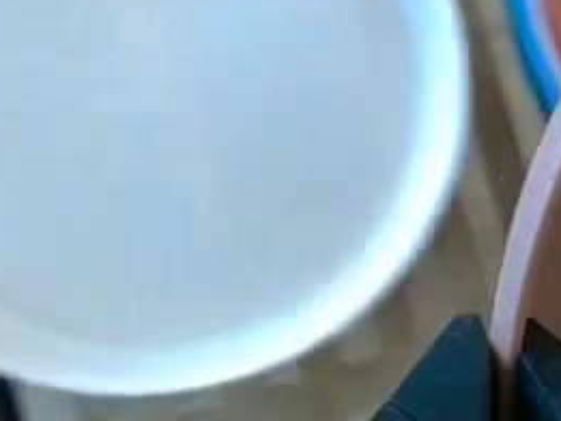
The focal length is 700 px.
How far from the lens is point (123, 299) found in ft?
0.701

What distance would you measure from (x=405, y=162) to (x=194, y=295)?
75 millimetres

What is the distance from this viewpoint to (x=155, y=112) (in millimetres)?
227

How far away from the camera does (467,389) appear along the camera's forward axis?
0.247 feet

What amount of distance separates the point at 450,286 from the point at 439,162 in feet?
0.160

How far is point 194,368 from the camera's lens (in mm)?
204

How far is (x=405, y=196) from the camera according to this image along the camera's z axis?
0.214 m

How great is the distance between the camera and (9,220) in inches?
8.55

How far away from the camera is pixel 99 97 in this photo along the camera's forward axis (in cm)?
22.7

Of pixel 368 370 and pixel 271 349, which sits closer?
pixel 271 349

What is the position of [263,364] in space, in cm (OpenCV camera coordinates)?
(-0.4, 4.4, 20.4)

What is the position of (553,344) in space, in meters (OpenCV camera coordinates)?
(0.036, 0.018, 0.088)

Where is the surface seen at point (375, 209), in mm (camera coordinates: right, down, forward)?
(30, 0, 217)

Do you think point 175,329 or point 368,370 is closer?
point 175,329

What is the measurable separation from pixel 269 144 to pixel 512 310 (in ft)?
0.471

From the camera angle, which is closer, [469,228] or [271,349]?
[271,349]

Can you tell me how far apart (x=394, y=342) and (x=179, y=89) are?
0.350 ft

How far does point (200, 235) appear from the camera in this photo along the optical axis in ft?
0.718

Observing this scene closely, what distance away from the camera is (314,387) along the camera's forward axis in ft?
0.756

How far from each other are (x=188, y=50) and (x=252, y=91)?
23 millimetres

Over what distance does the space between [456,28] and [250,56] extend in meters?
0.066
